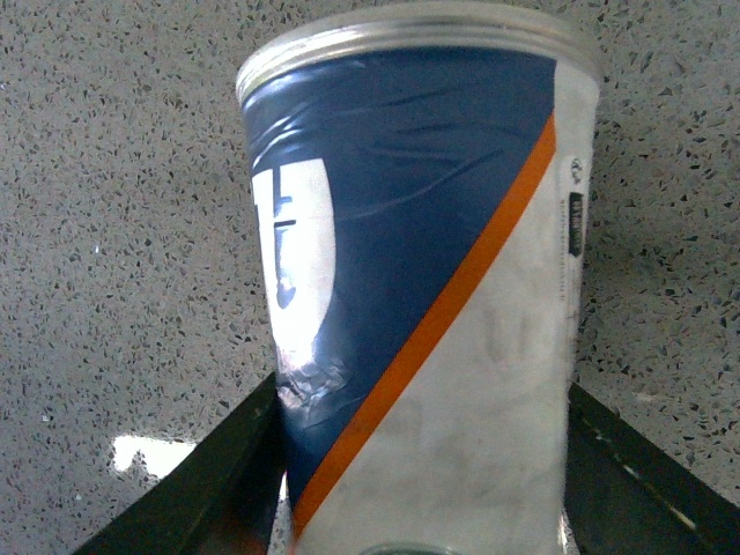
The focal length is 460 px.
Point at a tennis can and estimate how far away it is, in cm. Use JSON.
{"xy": [428, 290], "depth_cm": 7.0}
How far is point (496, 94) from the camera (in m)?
0.07
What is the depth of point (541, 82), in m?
0.07
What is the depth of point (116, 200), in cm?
16.9
